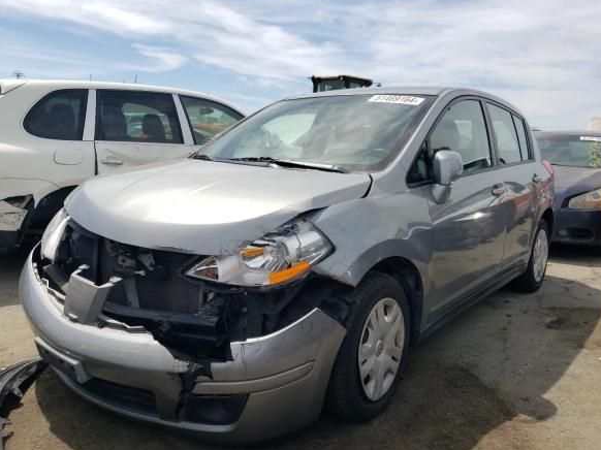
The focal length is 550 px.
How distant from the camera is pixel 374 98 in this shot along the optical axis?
3.50 metres

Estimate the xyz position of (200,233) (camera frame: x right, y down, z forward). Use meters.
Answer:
(-0.40, 0.04, 2.21)

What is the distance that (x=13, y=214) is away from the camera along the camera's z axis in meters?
4.47

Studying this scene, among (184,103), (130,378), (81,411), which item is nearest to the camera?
(130,378)

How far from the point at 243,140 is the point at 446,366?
6.36ft

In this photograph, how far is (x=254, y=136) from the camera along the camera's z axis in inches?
144

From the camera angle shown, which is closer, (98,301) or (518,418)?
(98,301)

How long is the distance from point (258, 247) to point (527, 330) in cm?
269

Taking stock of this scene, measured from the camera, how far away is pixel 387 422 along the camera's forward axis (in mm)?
2716

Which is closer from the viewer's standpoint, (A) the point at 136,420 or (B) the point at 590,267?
(A) the point at 136,420

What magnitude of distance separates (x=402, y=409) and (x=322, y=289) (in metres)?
0.95

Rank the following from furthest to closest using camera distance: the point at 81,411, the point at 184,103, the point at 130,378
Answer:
the point at 184,103 > the point at 81,411 > the point at 130,378

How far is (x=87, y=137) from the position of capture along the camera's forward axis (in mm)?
4959

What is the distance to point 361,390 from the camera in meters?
2.57

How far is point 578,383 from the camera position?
3.24 meters

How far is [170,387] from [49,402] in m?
1.01

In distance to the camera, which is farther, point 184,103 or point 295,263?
point 184,103

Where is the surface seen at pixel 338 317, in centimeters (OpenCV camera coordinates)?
(16, 39, 233)

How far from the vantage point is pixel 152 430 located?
2.53 m

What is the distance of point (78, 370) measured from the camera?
226cm

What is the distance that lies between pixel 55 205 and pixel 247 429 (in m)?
3.29

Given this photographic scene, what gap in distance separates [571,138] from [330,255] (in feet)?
22.2

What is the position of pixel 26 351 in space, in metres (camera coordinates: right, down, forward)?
(-1.67, 0.77, 3.34)
